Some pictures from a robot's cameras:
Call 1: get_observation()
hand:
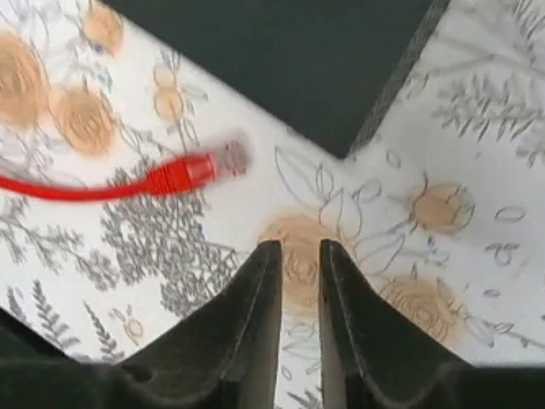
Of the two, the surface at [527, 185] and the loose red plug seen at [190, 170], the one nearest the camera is the surface at [527, 185].
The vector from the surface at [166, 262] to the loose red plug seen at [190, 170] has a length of 4.5cm.
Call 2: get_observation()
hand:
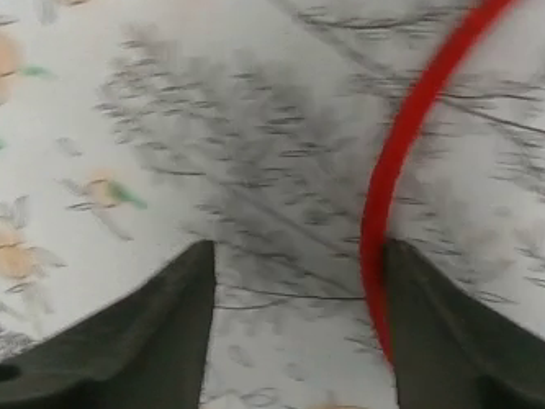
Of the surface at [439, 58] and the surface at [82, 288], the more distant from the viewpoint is the surface at [82, 288].
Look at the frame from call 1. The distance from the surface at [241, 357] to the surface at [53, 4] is 20.7cm.
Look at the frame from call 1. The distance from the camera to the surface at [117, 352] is 29.1cm.
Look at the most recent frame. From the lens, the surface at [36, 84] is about 15.8cm away.
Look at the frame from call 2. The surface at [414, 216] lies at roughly 14.5cm from the camera.
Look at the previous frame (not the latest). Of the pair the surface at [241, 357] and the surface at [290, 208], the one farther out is the surface at [290, 208].
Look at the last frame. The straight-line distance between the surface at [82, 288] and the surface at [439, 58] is 11.6cm.
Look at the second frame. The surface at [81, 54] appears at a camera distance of 15.1cm.
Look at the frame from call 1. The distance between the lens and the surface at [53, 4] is 24.7cm.
